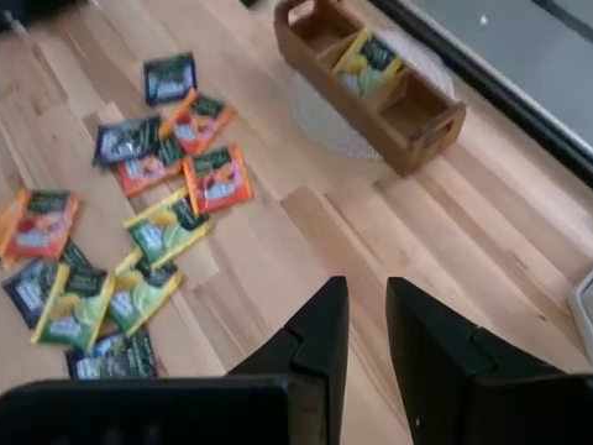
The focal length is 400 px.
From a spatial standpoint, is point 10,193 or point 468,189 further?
point 10,193

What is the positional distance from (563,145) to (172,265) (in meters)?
0.43

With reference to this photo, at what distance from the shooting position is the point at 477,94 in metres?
0.46

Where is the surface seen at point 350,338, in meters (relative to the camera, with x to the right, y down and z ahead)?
(0.050, 0.106, 0.365)

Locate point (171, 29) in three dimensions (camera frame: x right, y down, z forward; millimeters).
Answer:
(-173, -269, 572)

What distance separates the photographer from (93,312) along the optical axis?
40.6 centimetres

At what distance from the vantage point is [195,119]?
49.4 cm

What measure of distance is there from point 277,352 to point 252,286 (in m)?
0.34

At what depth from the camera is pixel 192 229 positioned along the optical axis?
430mm

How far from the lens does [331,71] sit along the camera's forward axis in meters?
0.43

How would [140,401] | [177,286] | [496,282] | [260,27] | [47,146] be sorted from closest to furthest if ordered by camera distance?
[140,401]
[496,282]
[177,286]
[47,146]
[260,27]

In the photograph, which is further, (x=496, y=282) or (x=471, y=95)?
(x=471, y=95)

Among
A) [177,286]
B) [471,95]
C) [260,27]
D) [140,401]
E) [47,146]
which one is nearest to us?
[140,401]

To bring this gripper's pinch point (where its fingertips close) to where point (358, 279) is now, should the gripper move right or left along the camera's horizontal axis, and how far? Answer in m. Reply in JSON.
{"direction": "right", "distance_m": 0.041}

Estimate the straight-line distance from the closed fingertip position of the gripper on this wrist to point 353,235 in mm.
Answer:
303

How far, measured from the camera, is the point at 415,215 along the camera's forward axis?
0.41 m

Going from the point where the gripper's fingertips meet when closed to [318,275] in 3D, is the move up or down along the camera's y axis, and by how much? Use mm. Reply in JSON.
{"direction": "down", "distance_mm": 33}

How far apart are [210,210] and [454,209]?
25.8 cm

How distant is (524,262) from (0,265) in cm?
53.4

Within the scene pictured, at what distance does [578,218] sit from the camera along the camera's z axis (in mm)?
383

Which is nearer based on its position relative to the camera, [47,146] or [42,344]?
[42,344]

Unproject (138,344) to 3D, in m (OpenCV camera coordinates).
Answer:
(-0.146, 0.114, 0.387)

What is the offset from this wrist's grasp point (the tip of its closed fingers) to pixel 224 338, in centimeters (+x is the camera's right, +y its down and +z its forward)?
(-8.7, 8.9, 27.3)

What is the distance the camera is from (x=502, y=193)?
1.334ft

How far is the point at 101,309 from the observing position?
15.97 inches

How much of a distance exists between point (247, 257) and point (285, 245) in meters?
0.04

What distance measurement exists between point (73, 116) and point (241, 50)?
226 millimetres
